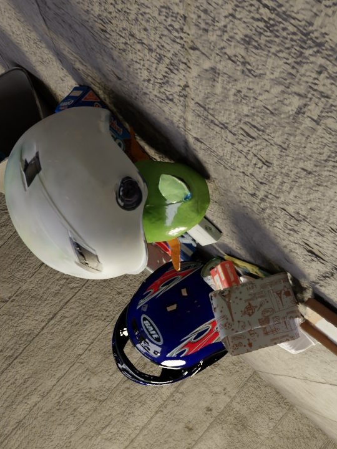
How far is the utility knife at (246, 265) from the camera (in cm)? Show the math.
Edge pixels: (223, 257), (270, 275)
Physical size across the line of sight ≈ 9.0 cm
Apparent size = √((270 − 223)² + (275 − 257)²) = 50 px
Focal length ≈ 570 px
Distance = focal length × physical size ÷ apparent size = 570 × 9.0 ÷ 50 = 102.6 cm
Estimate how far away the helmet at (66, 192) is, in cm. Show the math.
Edge pixels: (79, 106), (80, 278)
Physical size across the line of sight ≈ 24.3 cm
Apparent size = √((80 − 79)² + (278 − 106)²) = 172 px
Distance = focal length × physical size ÷ apparent size = 570 × 24.3 ÷ 172 = 80.5 cm
